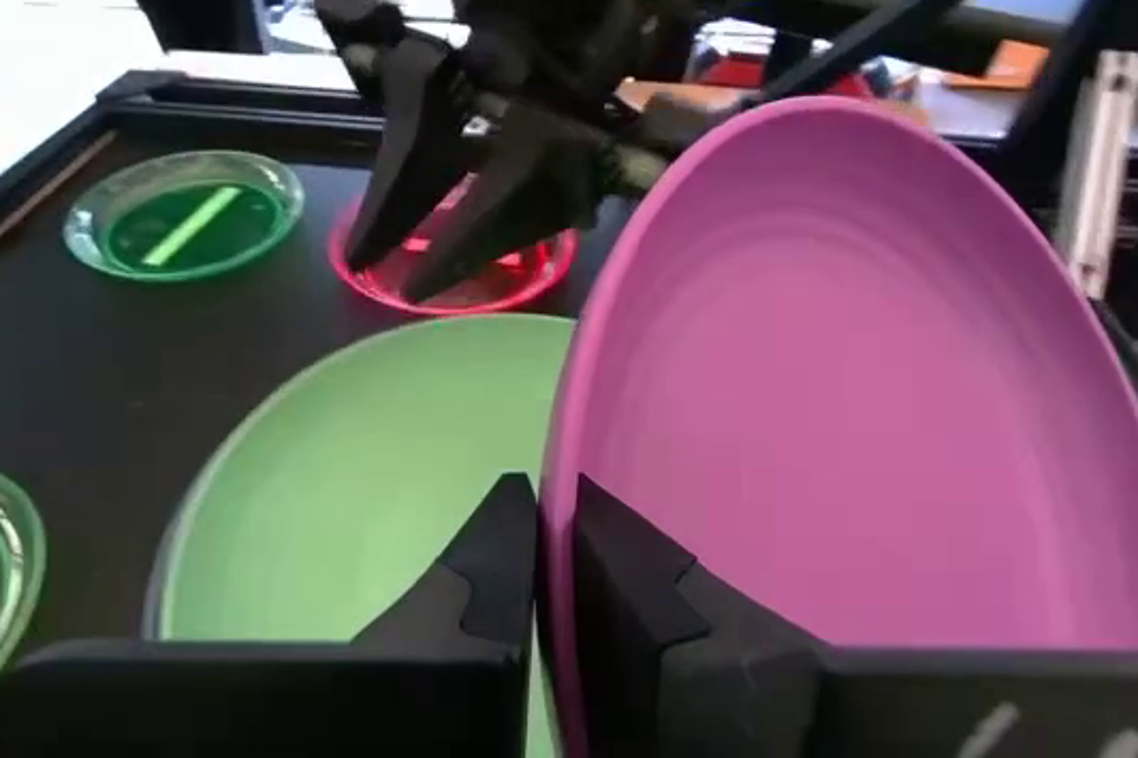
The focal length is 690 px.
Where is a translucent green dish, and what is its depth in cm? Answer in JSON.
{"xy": [195, 212], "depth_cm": 49.0}
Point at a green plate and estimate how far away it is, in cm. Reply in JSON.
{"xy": [398, 425], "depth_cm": 32.0}
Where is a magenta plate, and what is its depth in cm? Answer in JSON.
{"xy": [848, 404], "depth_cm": 14.4}
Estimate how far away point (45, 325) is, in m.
0.410
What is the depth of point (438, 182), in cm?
26.6
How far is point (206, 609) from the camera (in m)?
0.251
